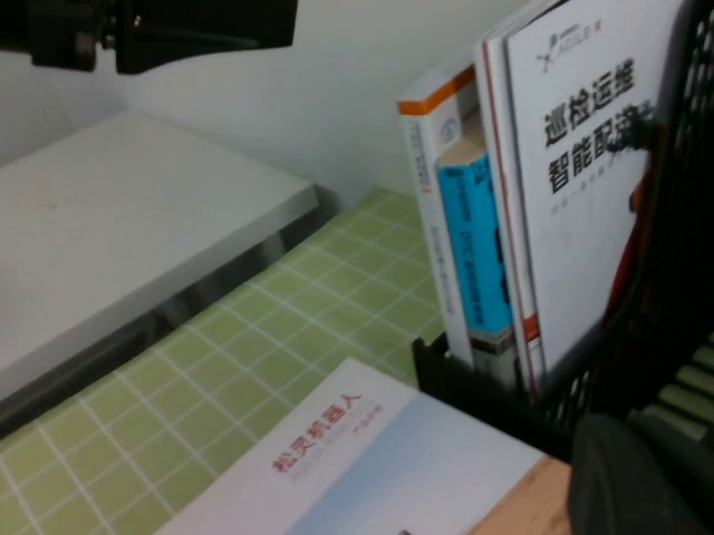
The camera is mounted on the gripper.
Next, the distance between the surface at (529, 506) and the surface at (258, 336).
Answer:
33.6 centimetres
How much distance separates the camera from the surface at (354, 133)?
Answer:
76.9 centimetres
From this vantage point, how far off is the surface at (481, 87)?
Answer:
31.1 centimetres
